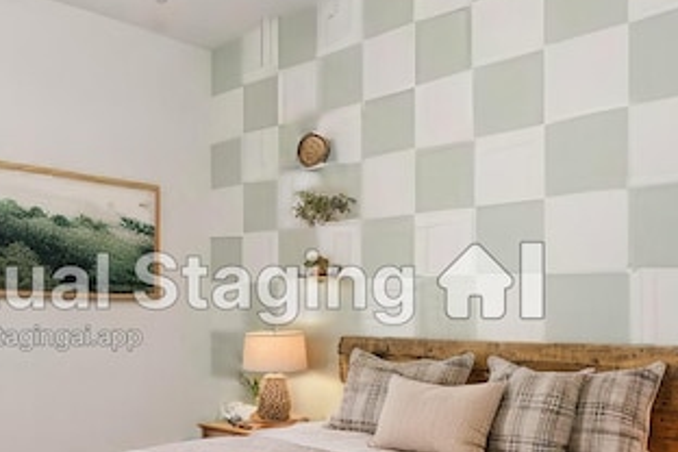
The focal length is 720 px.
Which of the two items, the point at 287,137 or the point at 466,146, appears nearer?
the point at 466,146

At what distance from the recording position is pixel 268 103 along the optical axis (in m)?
4.79

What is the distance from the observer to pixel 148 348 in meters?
4.58

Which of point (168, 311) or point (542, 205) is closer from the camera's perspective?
point (542, 205)

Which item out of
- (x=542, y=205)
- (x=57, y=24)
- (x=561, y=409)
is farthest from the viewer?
(x=57, y=24)

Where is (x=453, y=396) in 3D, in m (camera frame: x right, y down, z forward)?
(0.46, 0.71, 3.07)

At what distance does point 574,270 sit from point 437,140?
980 millimetres

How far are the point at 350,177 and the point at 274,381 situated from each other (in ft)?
4.17

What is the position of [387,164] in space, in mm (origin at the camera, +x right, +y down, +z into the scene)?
(246, -331, 4157)

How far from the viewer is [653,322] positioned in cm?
322

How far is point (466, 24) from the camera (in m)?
3.91

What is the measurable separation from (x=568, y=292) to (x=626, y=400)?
622mm

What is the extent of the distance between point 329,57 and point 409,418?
2.31m

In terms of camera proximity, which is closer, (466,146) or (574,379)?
(574,379)

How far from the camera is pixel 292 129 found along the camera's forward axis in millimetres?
4633

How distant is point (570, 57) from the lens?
11.6ft

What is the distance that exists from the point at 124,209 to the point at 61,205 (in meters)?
0.45

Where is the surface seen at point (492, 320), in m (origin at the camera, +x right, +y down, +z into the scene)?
(0.72, 0.47, 3.68)

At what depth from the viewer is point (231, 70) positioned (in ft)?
16.5

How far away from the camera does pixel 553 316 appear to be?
11.5 ft

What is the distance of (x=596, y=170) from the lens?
3423mm

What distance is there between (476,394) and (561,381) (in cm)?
33

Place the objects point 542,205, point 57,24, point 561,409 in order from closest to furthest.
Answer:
point 561,409 → point 542,205 → point 57,24
